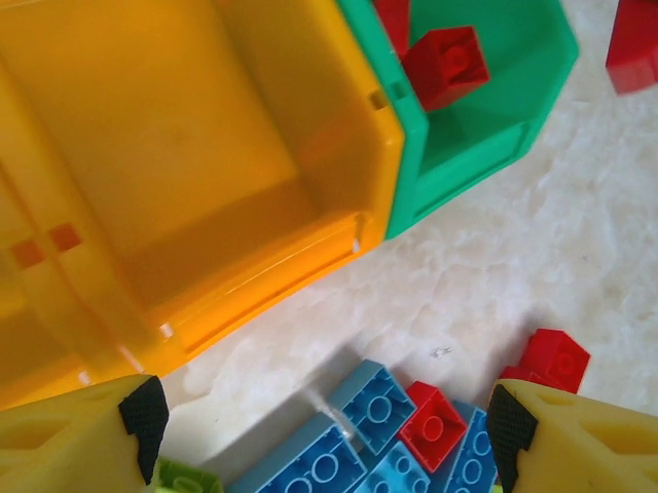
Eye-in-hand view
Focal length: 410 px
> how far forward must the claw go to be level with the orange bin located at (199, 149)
5.1 inches in the pointing direction.
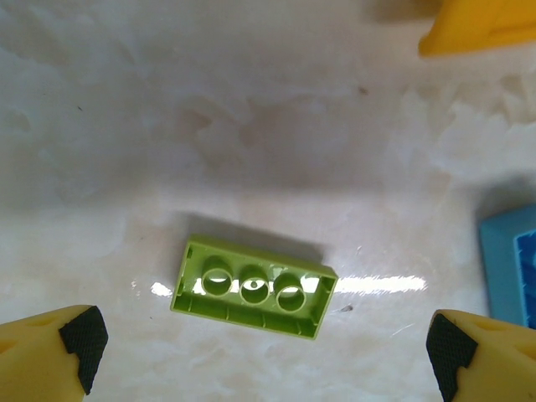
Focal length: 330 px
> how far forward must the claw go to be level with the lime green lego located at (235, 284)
1.6 inches in the pointing direction.
